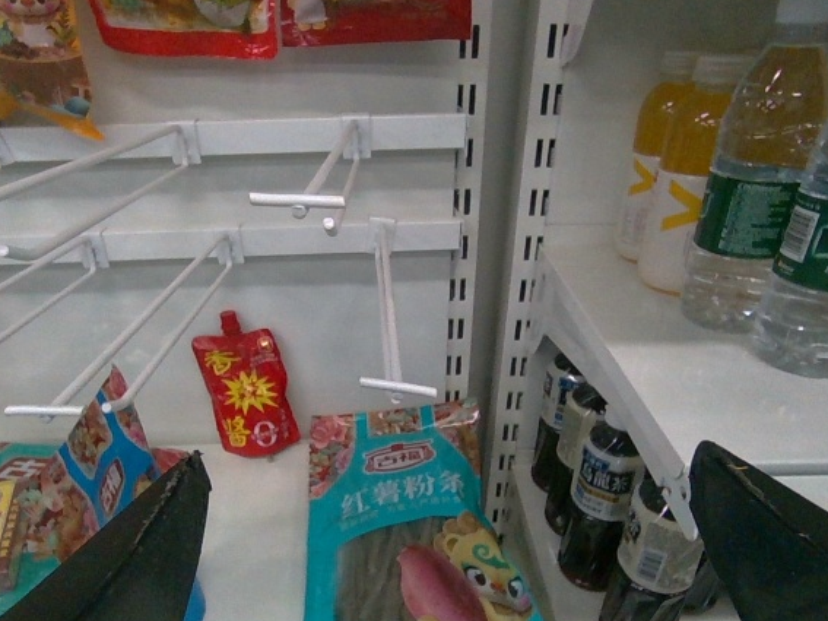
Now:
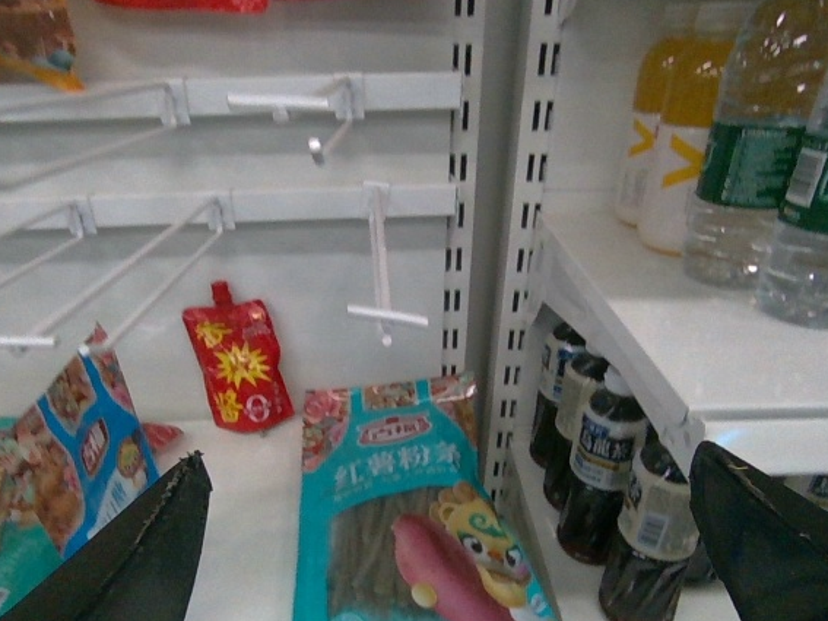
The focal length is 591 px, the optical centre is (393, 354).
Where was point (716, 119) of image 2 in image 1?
[713, 170]
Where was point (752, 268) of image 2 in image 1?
[748, 313]
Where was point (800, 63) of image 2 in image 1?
[794, 123]
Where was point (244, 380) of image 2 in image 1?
[252, 406]
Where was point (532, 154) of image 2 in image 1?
[534, 189]
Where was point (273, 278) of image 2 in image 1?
[281, 308]
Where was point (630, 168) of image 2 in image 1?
[630, 205]
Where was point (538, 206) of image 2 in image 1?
[540, 239]
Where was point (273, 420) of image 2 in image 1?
[280, 445]
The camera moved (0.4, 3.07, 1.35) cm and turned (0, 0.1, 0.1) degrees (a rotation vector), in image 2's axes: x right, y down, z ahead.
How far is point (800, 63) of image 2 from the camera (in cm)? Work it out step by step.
Match in image 1: (794, 123)
Lens distortion: small
With the camera's turn undone = (794, 123) rotated by (0, -0.1, -0.1) degrees = (792, 123)
Shift in y = 123 - 63 = 60 px
Pixels from centre = 123 - 354 = -231 px
Depth = (focal length * move down - pixels from centre * move ahead) / shift = (591 * 3.07 - (-231) * 1.35) / 60 = (1814.37 - (-311.85)) / 60 = 2126.22 / 60 = 35.4 cm
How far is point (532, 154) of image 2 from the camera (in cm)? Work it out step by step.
Match in image 1: (534, 189)
Lens distortion: small
With the camera's turn undone = (534, 189) rotated by (0, -0.1, -0.1) degrees = (533, 189)
Shift in y = 189 - 154 = 35 px
Pixels from centre = 189 - 354 = -165 px
Depth = (focal length * move down - pixels from centre * move ahead) / shift = (591 * 3.07 - (-165) * 1.35) / 35 = (1814.37 - (-222.75)) / 35 = 2037.12 / 35 = 58.2 cm
